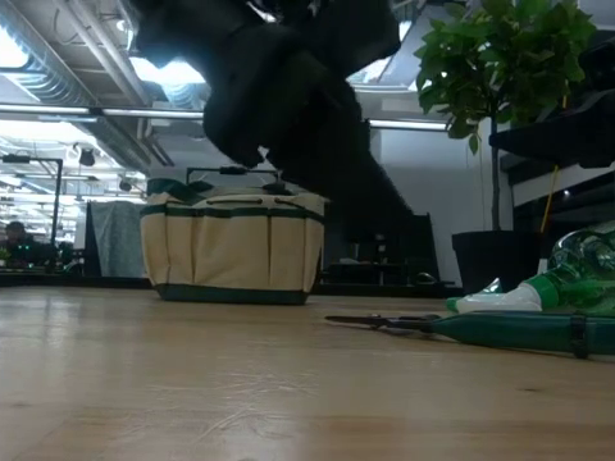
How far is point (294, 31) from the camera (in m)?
0.252
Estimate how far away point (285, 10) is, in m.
0.296
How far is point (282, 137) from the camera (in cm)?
24.9
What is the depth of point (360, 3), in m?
0.234
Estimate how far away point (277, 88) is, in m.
0.184
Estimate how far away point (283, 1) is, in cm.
28.4
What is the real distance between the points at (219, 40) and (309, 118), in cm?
8.7
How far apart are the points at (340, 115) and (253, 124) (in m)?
0.056
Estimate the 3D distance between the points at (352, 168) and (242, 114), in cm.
7.9
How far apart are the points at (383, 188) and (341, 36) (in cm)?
9.1
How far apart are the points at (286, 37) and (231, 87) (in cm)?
4.5
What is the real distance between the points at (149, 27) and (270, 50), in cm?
13.7
